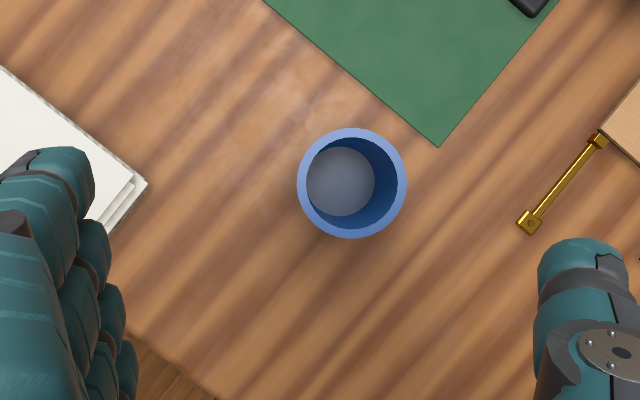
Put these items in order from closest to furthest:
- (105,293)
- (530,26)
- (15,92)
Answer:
(105,293), (15,92), (530,26)

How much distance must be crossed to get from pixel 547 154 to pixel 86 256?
0.515m

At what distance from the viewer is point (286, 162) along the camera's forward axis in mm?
508

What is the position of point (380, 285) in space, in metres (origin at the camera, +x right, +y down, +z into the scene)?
(0.072, 0.102, 0.520)

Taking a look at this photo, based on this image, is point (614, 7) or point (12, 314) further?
point (614, 7)

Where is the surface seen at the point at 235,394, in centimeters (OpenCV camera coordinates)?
(-10.1, 23.1, 52.1)

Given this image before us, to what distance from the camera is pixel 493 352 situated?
53.0 cm

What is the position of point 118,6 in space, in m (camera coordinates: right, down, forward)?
(-0.226, -0.217, 0.491)

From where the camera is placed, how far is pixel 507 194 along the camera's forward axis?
520 millimetres

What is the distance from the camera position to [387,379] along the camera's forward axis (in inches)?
20.75

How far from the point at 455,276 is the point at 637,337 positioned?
424 millimetres

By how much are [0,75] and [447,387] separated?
0.616m

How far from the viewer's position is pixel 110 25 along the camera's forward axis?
0.492 meters

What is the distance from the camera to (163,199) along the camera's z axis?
505 mm

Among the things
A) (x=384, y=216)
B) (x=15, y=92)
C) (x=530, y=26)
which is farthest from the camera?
(x=530, y=26)

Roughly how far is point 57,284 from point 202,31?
1.470ft

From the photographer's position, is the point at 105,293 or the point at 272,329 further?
the point at 272,329

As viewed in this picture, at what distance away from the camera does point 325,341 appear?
52.2 cm

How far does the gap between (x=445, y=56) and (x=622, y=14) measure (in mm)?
217

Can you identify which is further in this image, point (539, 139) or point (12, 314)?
point (539, 139)

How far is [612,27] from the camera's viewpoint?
51.4 cm

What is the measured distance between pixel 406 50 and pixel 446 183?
160 mm

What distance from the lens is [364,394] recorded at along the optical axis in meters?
0.527
